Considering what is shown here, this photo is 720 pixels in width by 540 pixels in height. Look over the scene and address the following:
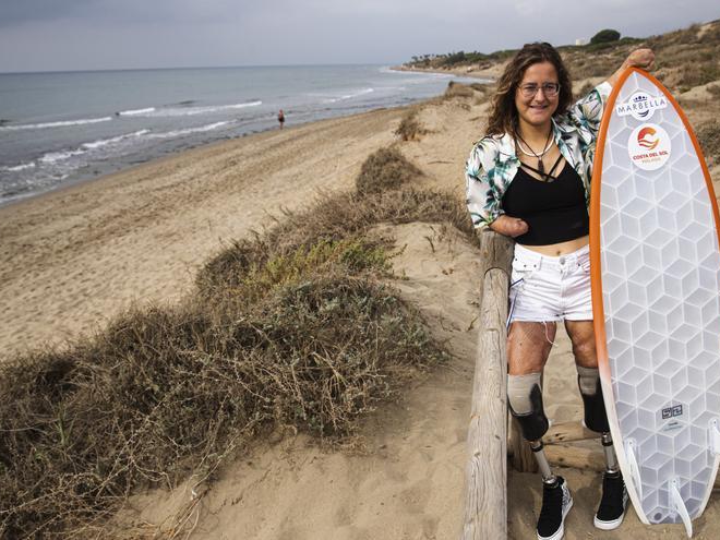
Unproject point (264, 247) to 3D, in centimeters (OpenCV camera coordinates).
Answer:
(-118, -29, 655)

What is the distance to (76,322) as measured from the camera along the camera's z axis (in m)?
7.63

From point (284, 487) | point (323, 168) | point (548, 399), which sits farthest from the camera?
point (323, 168)

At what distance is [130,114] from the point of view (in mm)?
38936

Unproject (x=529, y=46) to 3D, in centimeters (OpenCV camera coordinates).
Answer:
(78, -103, 233)

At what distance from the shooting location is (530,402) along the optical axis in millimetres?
2180

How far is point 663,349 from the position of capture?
90.2 inches

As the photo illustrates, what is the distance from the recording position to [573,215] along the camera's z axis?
227cm

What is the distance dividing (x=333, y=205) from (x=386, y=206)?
0.74 meters

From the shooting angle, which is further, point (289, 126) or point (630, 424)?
point (289, 126)

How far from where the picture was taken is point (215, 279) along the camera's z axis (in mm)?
6160

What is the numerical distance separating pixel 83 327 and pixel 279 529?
5860 millimetres

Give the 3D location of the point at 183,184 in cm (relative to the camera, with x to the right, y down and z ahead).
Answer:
(-518, -252, 1568)

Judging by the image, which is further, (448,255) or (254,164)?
(254,164)

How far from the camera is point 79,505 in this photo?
2.70 m

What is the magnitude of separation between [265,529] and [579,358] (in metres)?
1.73

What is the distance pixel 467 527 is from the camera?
1.41 m

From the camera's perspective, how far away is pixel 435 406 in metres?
3.22

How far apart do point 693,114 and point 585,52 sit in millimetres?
34671

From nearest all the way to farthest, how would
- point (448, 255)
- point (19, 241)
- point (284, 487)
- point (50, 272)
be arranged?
point (284, 487) → point (448, 255) → point (50, 272) → point (19, 241)

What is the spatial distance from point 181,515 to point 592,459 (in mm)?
2109

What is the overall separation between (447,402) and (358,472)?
2.55ft

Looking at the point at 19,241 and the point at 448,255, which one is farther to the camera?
the point at 19,241
